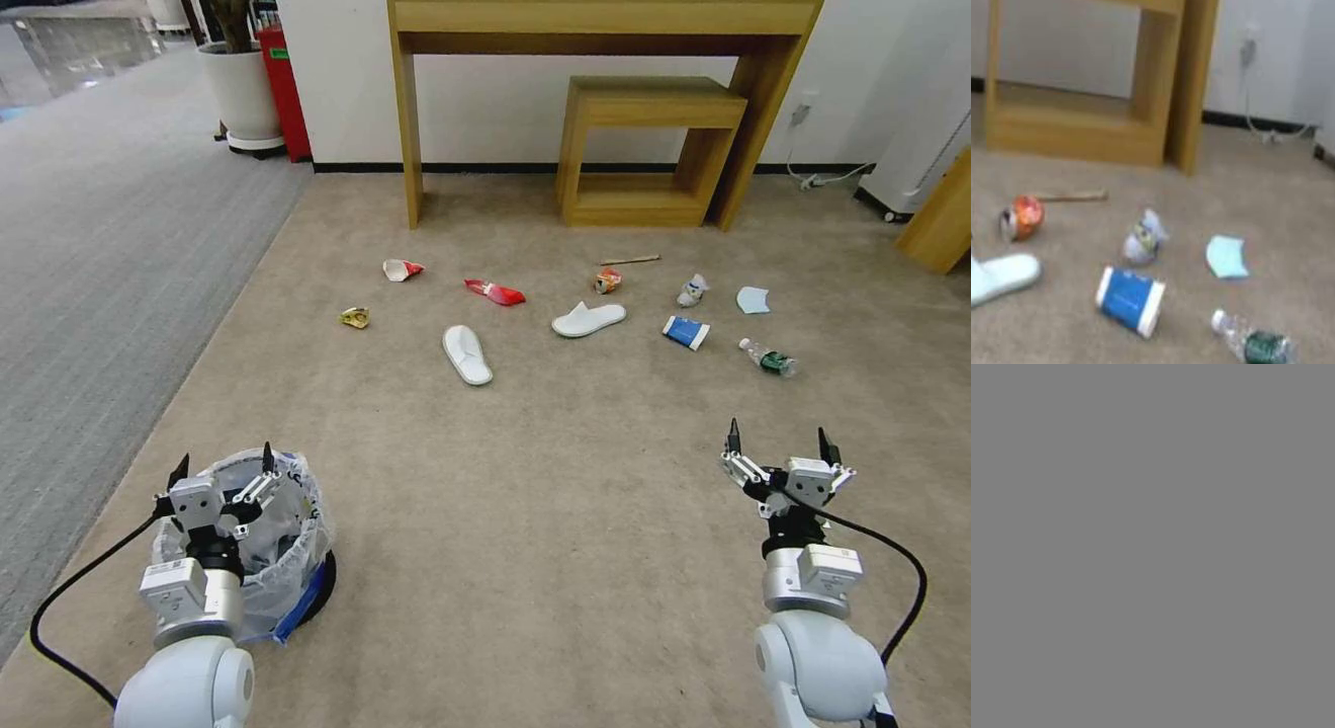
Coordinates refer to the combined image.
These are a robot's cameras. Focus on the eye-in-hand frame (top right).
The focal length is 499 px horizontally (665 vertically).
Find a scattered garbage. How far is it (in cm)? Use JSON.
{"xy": [1130, 299], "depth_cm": 91.7}
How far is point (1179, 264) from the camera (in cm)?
116.9
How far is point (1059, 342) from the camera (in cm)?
85.6
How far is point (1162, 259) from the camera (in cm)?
117.3
